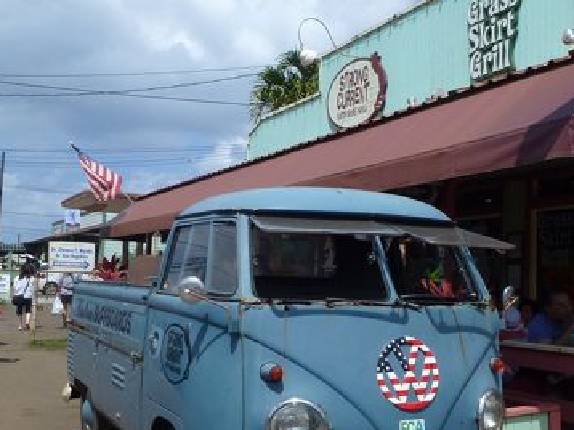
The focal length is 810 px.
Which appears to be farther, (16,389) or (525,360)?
(16,389)

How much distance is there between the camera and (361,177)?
7893 millimetres

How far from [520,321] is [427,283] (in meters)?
2.64

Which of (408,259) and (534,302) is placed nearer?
(408,259)

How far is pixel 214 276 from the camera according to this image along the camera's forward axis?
468cm

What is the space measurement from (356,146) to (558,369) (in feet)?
11.6

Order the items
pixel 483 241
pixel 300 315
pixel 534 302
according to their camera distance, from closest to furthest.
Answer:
pixel 300 315 < pixel 483 241 < pixel 534 302

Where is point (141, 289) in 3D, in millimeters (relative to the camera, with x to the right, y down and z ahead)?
(-1056, 544, 5911)

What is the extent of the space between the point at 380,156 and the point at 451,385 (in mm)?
3872

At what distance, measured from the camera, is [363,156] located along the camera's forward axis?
27.5 ft

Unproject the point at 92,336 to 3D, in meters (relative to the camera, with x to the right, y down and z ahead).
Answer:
(-1.69, 1.05, 7.06)

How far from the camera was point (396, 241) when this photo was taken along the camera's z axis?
4.98 m

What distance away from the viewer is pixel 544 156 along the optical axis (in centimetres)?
548

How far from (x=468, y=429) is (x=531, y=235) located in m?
5.49

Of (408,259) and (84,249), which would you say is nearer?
(408,259)

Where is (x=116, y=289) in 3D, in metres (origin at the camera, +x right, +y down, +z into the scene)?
(-1.37, 0.60, 6.50)

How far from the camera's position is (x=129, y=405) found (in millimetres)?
5617

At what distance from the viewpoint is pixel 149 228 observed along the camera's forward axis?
485 inches

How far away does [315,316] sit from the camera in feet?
13.7

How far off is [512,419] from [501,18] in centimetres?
737

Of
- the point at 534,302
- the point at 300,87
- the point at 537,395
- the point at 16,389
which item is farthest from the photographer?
the point at 300,87

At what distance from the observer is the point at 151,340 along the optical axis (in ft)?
17.2

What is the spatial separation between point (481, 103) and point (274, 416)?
4.27 m
